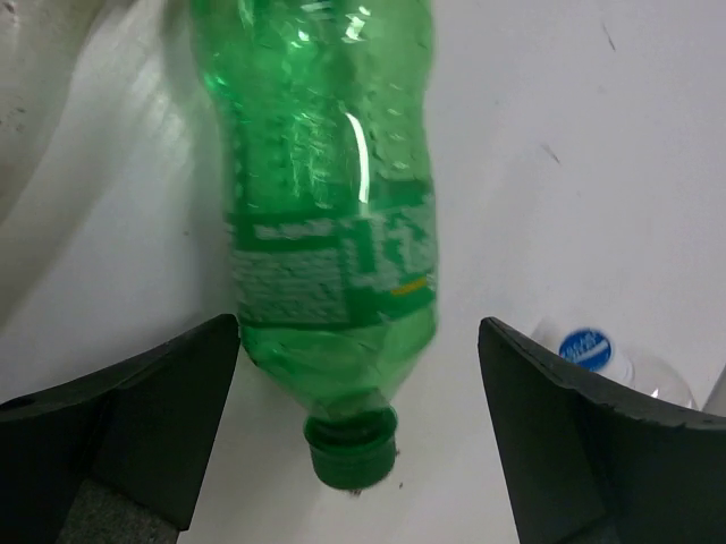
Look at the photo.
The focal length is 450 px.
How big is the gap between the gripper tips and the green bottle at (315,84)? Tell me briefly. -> The distance separating the green bottle at (315,84) from the fingertips is 7.7 cm.
